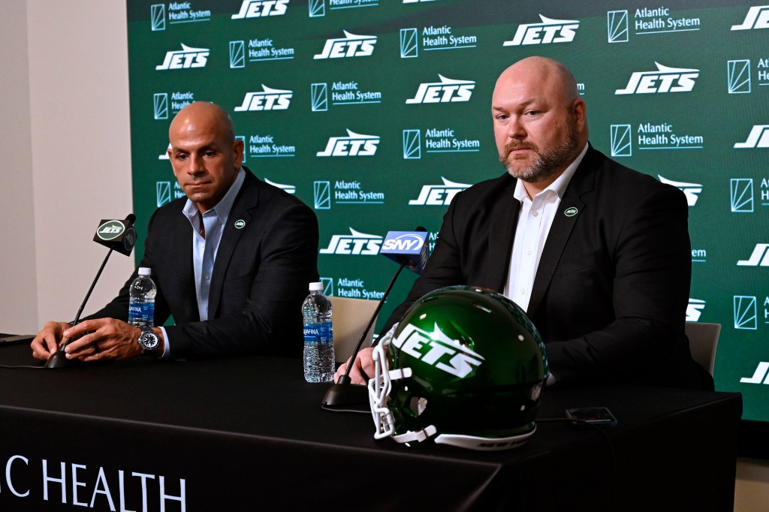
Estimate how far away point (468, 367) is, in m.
1.355
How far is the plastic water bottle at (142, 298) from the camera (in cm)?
299.2
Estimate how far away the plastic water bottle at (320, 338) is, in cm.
219.1
